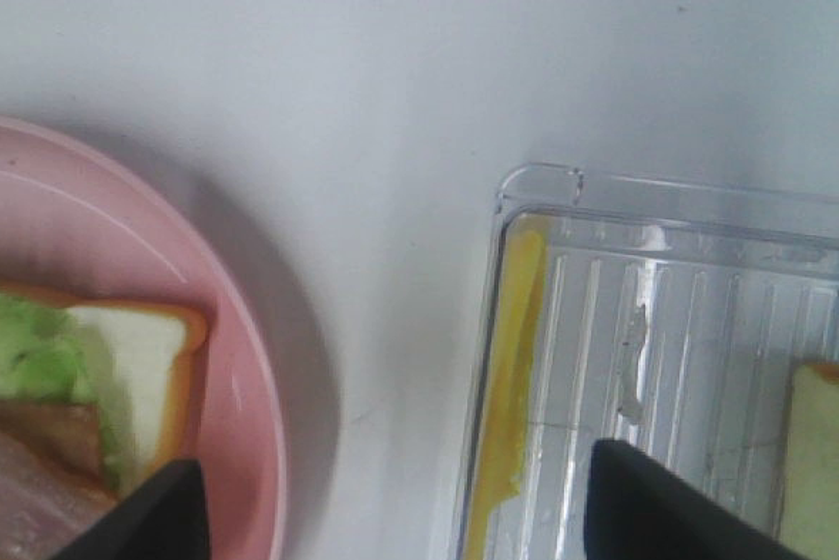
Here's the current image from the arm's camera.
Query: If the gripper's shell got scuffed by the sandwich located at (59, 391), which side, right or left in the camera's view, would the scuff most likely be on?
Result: left
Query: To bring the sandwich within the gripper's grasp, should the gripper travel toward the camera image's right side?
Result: no
